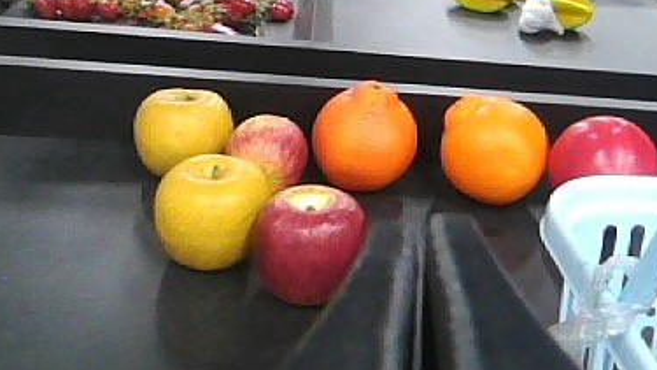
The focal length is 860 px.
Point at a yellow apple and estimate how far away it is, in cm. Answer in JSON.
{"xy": [183, 123], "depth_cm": 70.4}
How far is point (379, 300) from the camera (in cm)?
9.2
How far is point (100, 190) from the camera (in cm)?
70.6
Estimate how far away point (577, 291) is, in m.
0.39
